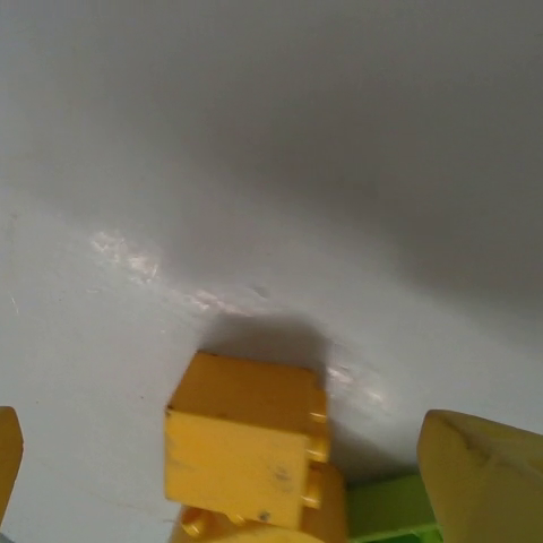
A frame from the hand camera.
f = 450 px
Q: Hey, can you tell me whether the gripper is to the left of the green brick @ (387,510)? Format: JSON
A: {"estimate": true}
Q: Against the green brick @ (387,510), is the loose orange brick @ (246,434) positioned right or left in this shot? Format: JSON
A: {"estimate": "left"}
